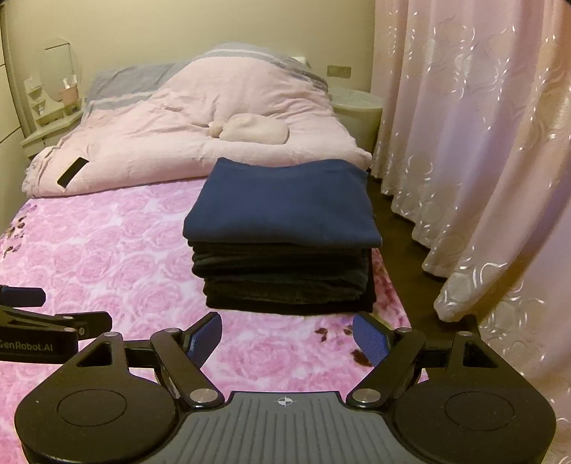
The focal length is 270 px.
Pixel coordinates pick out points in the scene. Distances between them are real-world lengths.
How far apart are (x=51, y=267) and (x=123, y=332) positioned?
0.424m

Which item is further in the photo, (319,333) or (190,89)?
(190,89)

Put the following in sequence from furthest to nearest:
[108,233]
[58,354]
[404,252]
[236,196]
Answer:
[404,252] → [108,233] → [236,196] → [58,354]

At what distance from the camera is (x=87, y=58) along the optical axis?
1207mm

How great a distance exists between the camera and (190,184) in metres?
0.929

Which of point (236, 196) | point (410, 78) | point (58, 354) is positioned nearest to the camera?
point (58, 354)

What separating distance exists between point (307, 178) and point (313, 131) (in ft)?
1.634

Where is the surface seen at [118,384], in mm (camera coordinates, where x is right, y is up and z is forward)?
(-40, -37, 49)

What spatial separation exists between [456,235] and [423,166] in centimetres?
38.6

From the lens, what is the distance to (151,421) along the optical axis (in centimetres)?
4.0

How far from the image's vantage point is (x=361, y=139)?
1.527 m

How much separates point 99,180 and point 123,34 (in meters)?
1.119

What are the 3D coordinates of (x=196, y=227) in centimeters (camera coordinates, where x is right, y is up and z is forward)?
(-15.4, 0.9, 45.3)

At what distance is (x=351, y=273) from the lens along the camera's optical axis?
0.487m

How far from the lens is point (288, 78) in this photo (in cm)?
100.6

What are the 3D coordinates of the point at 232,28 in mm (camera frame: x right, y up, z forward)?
(-289, 1167, 1218)

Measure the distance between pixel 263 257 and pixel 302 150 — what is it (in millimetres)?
513

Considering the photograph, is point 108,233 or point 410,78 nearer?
point 108,233

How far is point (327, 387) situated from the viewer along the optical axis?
0.437 m

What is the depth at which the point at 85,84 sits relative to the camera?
133.2cm

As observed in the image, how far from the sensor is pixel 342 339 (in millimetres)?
504

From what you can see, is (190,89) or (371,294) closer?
(371,294)

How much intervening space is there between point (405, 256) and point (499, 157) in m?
0.725
